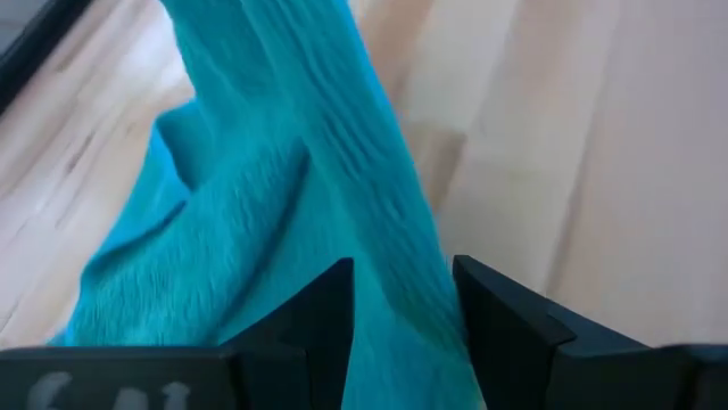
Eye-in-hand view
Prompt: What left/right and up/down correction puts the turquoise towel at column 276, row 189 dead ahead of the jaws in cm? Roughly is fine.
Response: 5 cm to the left, 1 cm up.

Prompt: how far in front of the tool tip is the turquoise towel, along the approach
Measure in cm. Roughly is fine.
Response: 6 cm.

